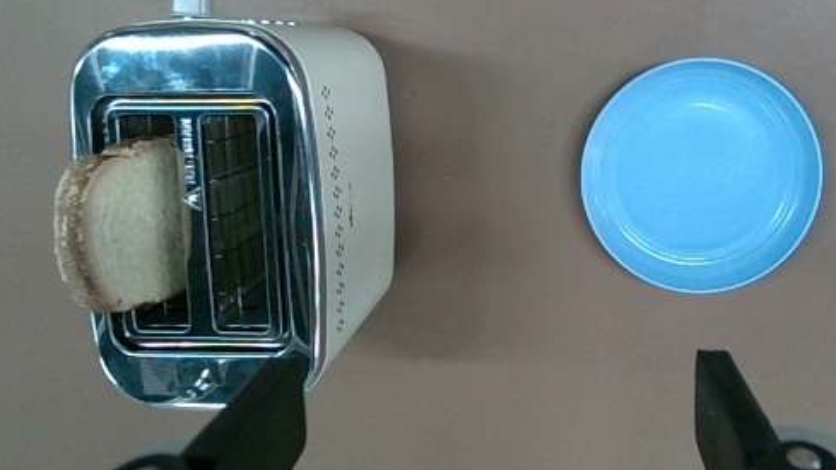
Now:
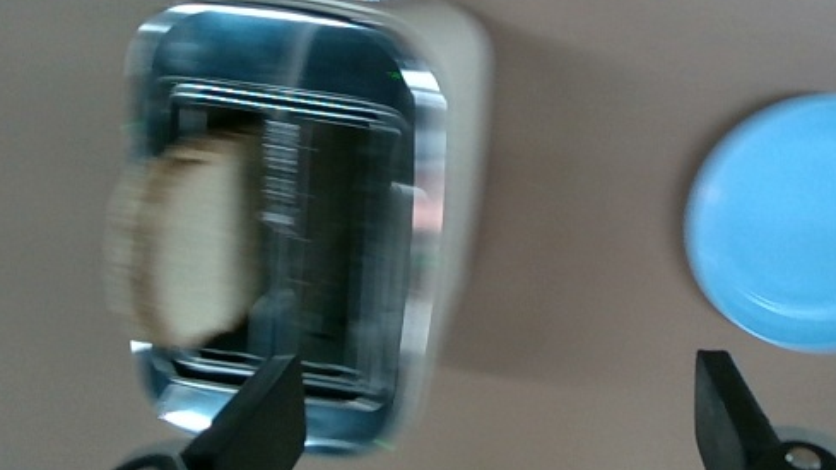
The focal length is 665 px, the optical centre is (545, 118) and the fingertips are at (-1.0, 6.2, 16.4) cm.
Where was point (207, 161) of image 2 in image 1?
[133, 156]
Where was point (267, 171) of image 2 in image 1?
[183, 162]
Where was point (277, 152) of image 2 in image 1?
[189, 145]
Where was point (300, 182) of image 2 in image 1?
[210, 168]
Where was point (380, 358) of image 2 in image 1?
[294, 313]
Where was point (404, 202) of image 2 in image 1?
[293, 176]
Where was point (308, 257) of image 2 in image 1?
[228, 234]
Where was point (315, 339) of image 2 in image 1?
[243, 305]
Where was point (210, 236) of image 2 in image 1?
[140, 219]
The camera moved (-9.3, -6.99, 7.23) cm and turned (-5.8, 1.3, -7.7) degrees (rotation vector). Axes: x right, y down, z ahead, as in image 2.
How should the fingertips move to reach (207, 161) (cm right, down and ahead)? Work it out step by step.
Match in image 1: (133, 156)
Lens distortion: small
Without the rotation = (133, 156) rotated by (5.8, -1.3, 7.7) degrees = (113, 31)
Disparity in y = 31 − 161 = -130 px
Pixels from centre = 31 − 118 = -87 px
Depth = (focal length × move down − pixels from centre × move ahead) / disparity = (665 × (-6.99) − (-87) × 7.23) / (-130) = (-4648.35 − (-629.01)) / (-130) = -4019.34 / (-130) = 30.9 cm
Right of the camera ≈ -15.9 cm
Down from the camera ≈ 2.0 cm
Offset = (right, down, depth) − fingertips = (-15.9, 2.0, 30.9) − (-1.0, 6.2, 16.4) = (-14.9, -4.2, 14.5) cm
Between the fingers? no
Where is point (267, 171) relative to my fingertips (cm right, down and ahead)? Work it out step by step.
Match in image 1: (183, 162)
Lens distortion: small
Without the rotation = (183, 162) rotated by (5.8, -1.3, 7.7) degrees = (164, 44)
Disparity in y = 44 − 171 = -127 px
Pixels from centre = 44 − 118 = -74 px
Depth = (focal length × move down − pixels from centre × move ahead) / disparity = (665 × (-6.99) − (-74) × 7.23) / (-127) = (-4648.35 − (-535.02)) / (-127) = -4113.33 / (-127) = 32.4 cm
Right of the camera ≈ -13.7 cm
Down from the camera ≈ 2.6 cm
Offset = (right, down, depth) − fingertips = (-13.7, 2.6, 32.4) − (-1.0, 6.2, 16.4) = (-12.7, -3.6, 16.0) cm
Between the fingers? no
